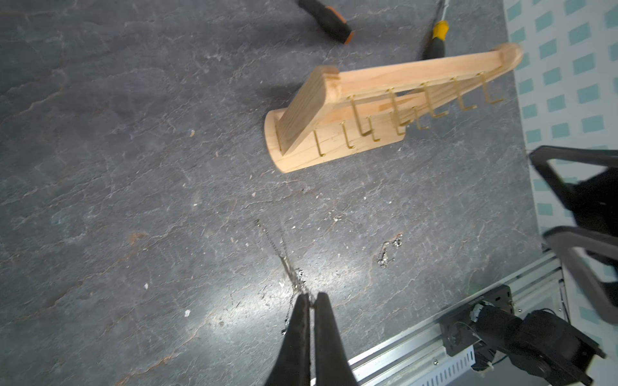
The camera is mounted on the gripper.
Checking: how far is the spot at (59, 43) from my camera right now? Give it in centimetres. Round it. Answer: Somewhere near 25 centimetres.
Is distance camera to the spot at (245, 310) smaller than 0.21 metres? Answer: no
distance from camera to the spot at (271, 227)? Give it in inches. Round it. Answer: Estimated at 13 inches.
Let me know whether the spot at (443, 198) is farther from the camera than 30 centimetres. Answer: yes
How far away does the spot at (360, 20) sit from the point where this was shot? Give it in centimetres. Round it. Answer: Close to 39 centimetres.
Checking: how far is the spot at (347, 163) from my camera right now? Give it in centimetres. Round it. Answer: 36 centimetres from the camera.
